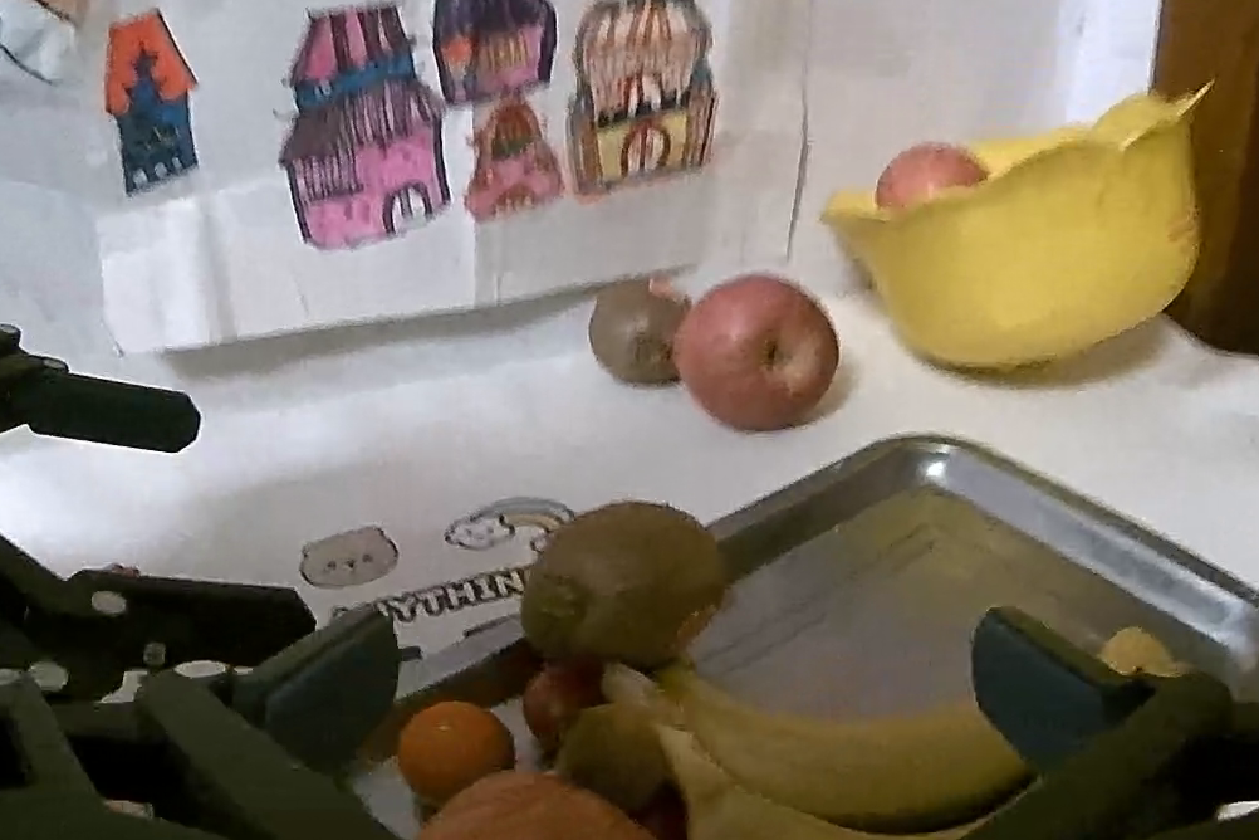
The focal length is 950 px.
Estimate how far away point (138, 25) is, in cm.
34.3
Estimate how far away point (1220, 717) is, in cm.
7.8
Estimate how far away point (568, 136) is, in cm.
44.9
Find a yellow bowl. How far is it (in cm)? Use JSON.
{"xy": [1076, 243], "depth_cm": 38.3}
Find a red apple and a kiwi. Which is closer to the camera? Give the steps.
Red apple: at (754, 350), depth ~ 40.5 cm
Kiwi: at (628, 577), depth ~ 26.0 cm
Depths: 26.0 < 40.5
Closer to the camera: kiwi
